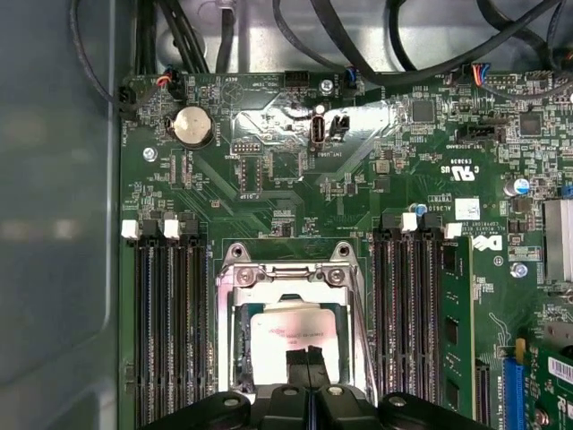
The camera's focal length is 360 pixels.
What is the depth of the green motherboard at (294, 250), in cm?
19.1
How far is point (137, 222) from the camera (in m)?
0.172
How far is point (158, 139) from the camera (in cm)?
19.0
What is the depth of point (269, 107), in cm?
19.1
